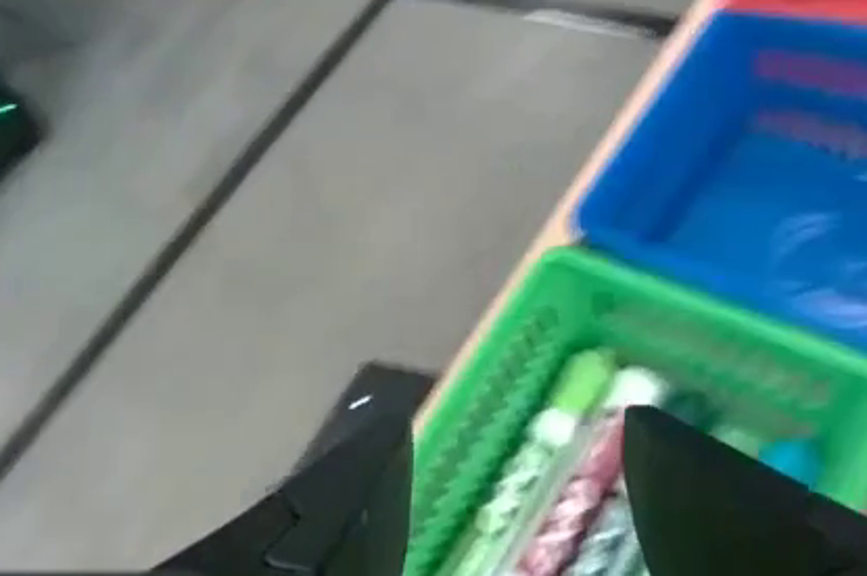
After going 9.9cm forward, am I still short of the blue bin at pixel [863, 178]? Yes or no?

yes

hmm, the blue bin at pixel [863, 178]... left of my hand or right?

It's right for the blue bin at pixel [863, 178].

